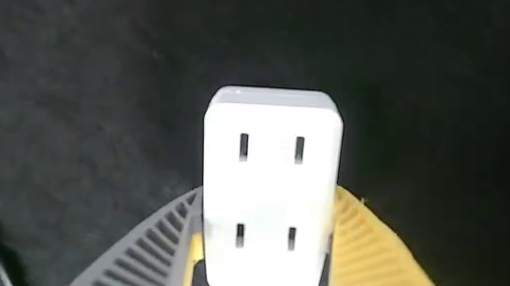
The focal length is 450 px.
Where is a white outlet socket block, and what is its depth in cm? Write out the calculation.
Location: (271, 139)
Endpoints: (203, 193), (333, 201)
Size in the image = sqrt((333 - 203)^2 + (201 - 193)^2) = 130 px
Actual size: about 3.1 cm
Depth = focal length * actual size / size in the image = 450 * 3.1 / 130 = 10.7 cm
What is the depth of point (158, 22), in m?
0.11
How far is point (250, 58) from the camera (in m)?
0.11
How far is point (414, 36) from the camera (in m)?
0.11
